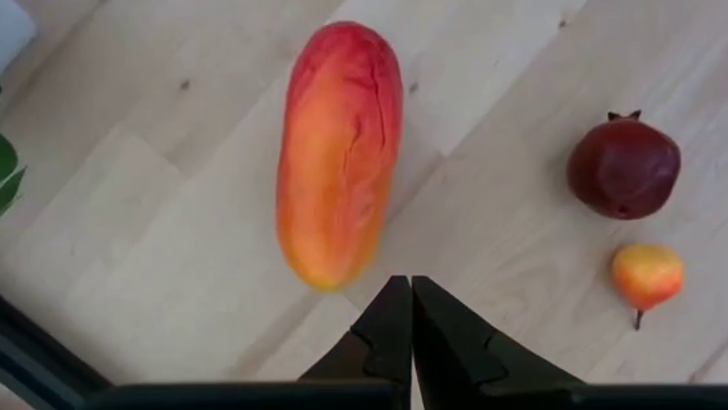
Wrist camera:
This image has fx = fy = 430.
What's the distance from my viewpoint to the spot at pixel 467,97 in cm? 22.8 centimeters
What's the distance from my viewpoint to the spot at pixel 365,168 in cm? 17.6 centimeters
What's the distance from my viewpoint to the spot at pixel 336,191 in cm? 17.5 centimeters
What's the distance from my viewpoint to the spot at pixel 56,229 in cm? 22.2 centimeters
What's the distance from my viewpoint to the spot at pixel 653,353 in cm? 24.1 centimeters
